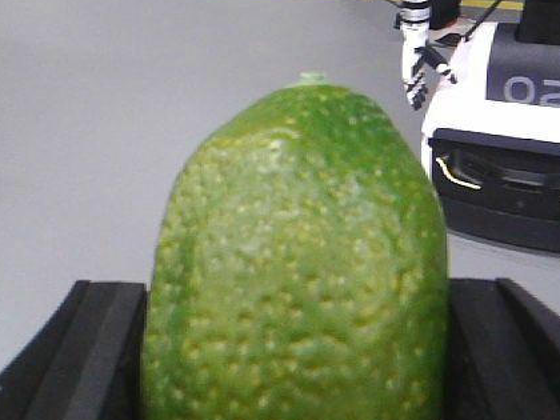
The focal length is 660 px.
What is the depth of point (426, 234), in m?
0.111
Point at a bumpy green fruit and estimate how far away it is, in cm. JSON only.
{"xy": [296, 334], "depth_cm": 9.8}
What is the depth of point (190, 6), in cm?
280.4
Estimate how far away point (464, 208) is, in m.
1.450
